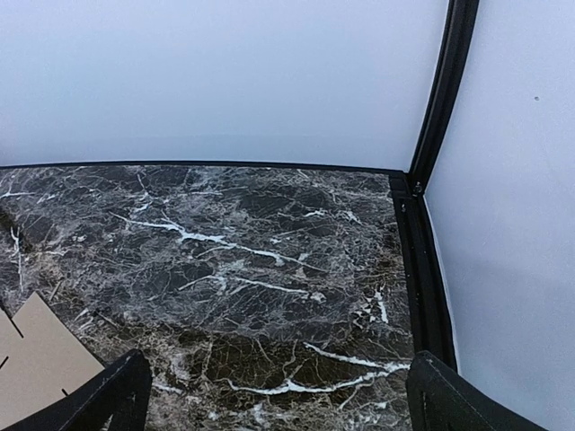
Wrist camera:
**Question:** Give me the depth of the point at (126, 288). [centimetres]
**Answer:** 33.9 centimetres

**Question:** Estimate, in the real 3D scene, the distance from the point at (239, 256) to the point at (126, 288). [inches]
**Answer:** 5.8 inches

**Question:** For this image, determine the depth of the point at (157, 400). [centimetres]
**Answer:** 25.2 centimetres

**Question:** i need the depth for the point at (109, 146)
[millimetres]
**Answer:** 519 millimetres

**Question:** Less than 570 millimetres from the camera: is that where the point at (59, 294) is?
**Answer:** yes

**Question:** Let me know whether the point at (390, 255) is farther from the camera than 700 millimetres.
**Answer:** no

